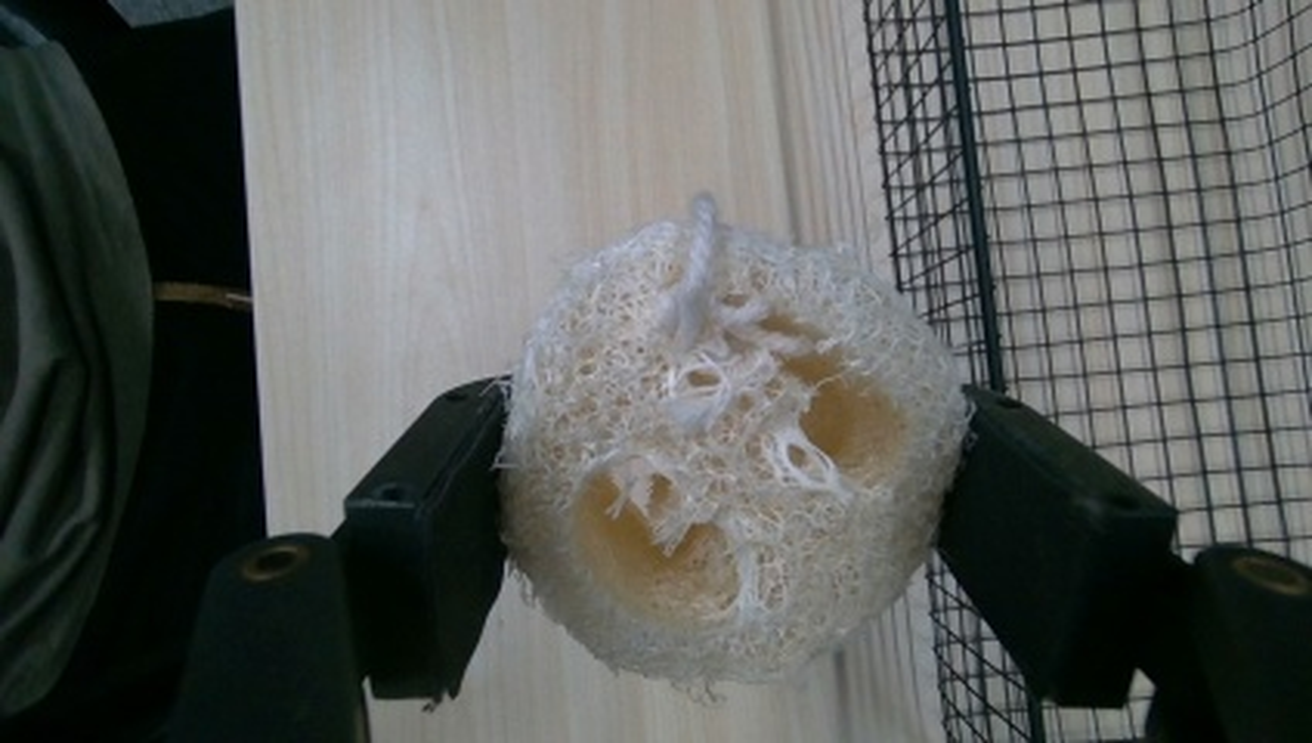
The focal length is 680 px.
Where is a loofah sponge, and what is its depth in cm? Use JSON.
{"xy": [734, 428], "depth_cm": 6.9}
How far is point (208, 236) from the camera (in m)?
0.365
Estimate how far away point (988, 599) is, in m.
0.077
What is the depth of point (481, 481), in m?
0.078
